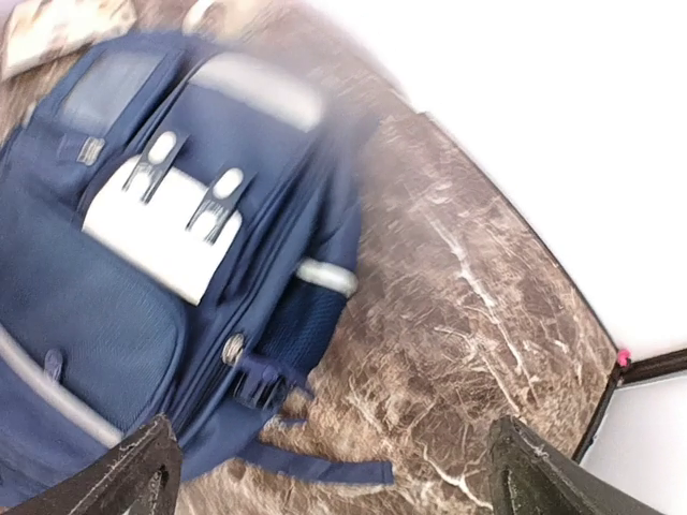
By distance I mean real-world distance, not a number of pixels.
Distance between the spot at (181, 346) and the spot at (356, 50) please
515 millimeters

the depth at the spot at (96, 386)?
191 millimeters

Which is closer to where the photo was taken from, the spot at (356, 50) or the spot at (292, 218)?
the spot at (292, 218)

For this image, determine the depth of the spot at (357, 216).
277 millimeters

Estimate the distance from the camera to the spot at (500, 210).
467 millimeters

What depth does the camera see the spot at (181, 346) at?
211 millimeters

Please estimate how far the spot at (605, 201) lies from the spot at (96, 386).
569 millimeters

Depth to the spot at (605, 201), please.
389 millimeters

